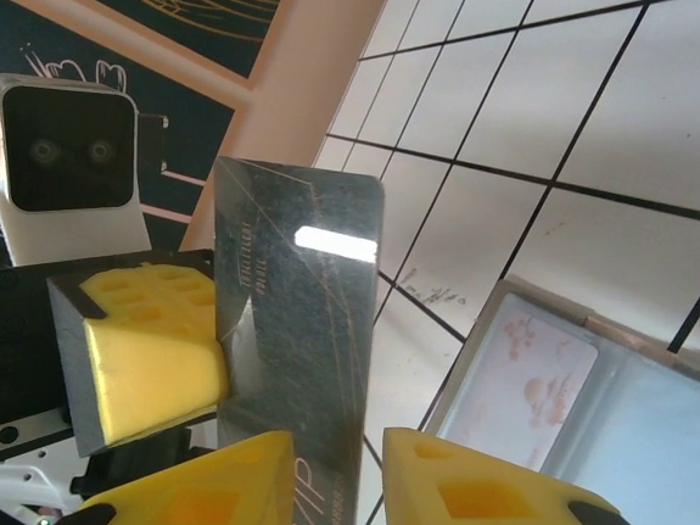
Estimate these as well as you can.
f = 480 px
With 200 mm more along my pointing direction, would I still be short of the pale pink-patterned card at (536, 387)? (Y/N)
N
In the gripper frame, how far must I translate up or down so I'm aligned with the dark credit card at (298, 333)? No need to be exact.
up by 17 mm
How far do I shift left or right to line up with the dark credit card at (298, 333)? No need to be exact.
left by 8 mm
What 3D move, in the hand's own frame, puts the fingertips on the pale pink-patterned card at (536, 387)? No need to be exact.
right by 92 mm, down by 69 mm, forward by 104 mm
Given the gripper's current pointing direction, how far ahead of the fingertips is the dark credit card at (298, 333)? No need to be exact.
16 mm
